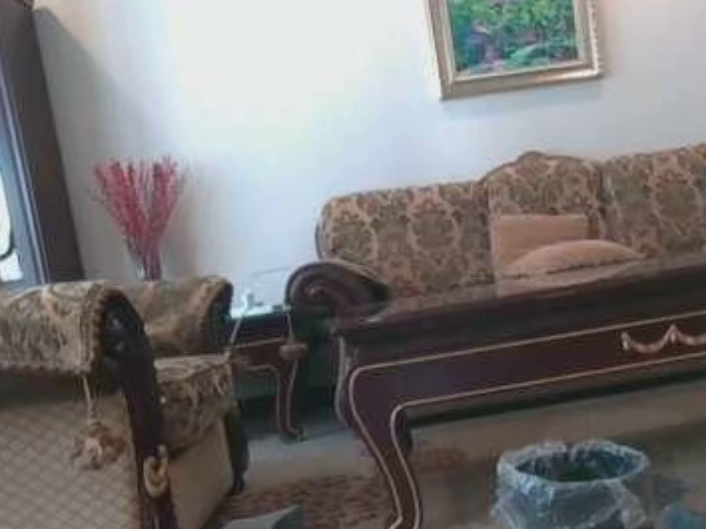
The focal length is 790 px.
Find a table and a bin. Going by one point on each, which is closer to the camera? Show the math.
Table: pixel (699, 316), depth ≈ 173.2 cm
Bin: pixel (575, 512), depth ≈ 110.8 cm
Comparison: 110.8 < 173.2
Closer to the camera: bin
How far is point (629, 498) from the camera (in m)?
1.11
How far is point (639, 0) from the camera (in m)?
3.75
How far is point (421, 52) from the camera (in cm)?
370.3
